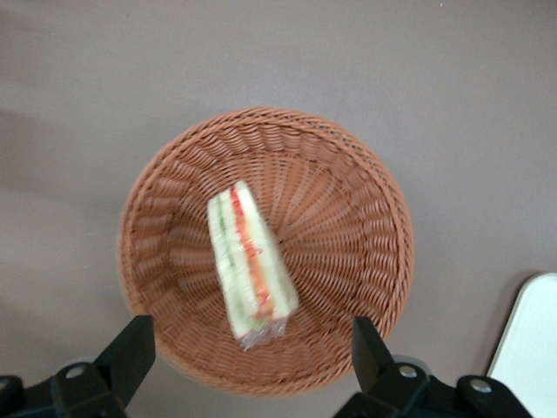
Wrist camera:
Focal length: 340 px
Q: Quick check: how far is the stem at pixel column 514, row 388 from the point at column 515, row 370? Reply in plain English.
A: I can't answer that: there isn't a stem in the photo.
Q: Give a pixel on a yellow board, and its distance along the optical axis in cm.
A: I can't find the yellow board in this picture.
